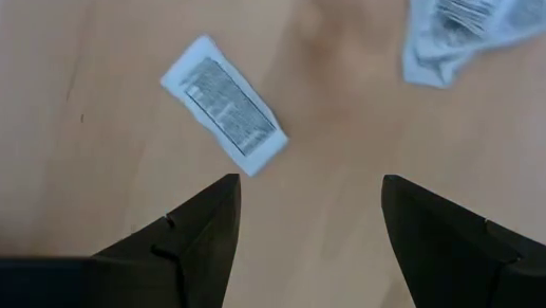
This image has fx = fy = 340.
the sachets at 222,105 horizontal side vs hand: Left.
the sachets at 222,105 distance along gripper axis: 5.9 cm.
